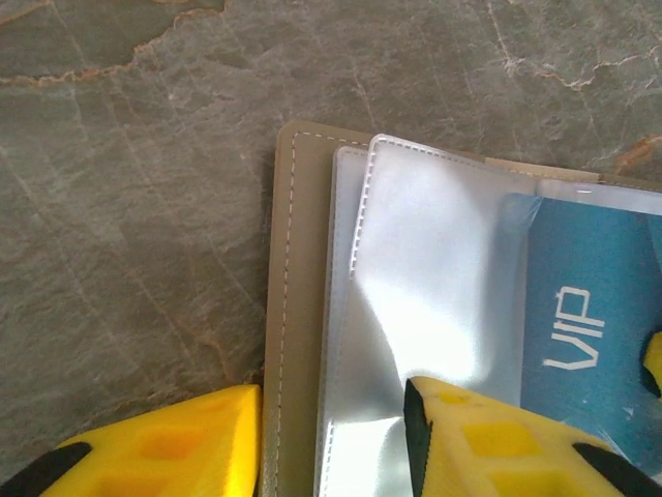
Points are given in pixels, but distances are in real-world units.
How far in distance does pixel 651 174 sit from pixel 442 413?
0.123 meters

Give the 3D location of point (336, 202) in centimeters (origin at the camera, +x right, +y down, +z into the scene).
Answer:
(0.3, -1.1, 9.6)

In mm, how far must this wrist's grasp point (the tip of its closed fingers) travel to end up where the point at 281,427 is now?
13

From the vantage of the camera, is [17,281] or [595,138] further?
[595,138]

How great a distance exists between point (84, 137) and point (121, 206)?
0.017 m

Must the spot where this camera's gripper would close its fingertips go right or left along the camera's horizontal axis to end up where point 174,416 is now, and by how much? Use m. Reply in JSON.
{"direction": "left", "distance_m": 0.029}

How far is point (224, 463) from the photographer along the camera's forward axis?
0.068m

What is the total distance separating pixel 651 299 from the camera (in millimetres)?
99

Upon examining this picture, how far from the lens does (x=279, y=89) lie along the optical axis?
0.100 metres

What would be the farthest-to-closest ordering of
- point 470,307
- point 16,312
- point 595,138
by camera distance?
point 595,138 → point 470,307 → point 16,312

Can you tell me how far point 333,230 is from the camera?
9.6 cm

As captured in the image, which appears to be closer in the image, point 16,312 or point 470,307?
point 16,312

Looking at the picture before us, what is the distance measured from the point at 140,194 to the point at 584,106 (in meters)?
0.135

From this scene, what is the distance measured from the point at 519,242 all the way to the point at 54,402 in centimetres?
11.3

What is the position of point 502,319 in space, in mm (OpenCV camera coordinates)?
(45, 18, 103)

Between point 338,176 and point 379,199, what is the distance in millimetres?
11

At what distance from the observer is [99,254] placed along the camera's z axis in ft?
0.281

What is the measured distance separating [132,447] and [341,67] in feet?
0.314

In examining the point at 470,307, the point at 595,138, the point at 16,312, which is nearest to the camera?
the point at 16,312

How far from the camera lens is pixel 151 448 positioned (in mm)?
72

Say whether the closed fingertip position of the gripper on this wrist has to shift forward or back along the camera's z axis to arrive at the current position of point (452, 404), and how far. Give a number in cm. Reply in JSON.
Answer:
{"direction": "back", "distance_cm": 1.8}

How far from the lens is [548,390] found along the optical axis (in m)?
0.103

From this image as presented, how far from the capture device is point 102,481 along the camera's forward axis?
0.059 metres

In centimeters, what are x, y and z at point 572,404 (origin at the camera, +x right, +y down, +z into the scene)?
(6.2, 3.9, 10.2)

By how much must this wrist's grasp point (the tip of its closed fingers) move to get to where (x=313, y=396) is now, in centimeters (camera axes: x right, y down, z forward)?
(-0.4, 0.0, 0.3)

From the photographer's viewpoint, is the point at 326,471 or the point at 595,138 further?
the point at 595,138

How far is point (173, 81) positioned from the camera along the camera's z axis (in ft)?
0.303
